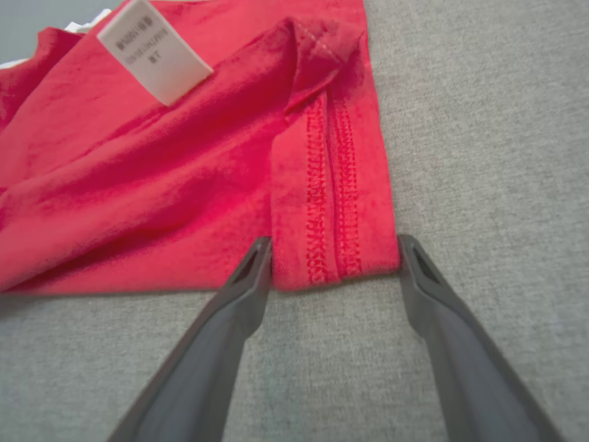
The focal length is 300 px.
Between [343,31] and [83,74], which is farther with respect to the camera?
[83,74]

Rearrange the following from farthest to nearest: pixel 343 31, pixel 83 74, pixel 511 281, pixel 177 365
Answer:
pixel 83 74 > pixel 343 31 > pixel 511 281 > pixel 177 365

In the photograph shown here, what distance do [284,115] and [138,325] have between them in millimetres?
101

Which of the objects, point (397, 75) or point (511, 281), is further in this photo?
point (397, 75)

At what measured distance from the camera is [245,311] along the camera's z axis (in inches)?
3.26

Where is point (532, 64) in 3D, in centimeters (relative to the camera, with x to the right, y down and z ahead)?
(9.6, -6.3, 11.1)

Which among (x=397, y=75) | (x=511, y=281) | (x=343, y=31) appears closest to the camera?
(x=511, y=281)

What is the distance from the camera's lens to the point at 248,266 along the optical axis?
0.10 metres

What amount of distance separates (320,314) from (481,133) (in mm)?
88

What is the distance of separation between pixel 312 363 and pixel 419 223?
5.9cm

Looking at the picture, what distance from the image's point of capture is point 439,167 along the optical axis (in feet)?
0.35

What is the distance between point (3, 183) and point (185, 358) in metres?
0.19

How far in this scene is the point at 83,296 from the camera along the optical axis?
0.452 feet

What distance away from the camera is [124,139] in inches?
5.42

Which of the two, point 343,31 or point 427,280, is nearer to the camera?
point 427,280

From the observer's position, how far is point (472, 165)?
0.10 m

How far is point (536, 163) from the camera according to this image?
0.10m

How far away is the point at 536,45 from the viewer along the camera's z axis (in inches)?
4.53

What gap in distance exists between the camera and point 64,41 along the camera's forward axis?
0.713 ft

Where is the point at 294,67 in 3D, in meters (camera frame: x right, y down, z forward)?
(0.000, -0.058, 0.114)

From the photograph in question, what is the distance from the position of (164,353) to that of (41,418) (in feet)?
0.21

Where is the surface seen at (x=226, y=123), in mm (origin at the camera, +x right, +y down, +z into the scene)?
(-28, -40, 128)

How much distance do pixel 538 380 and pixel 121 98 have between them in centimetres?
23.6
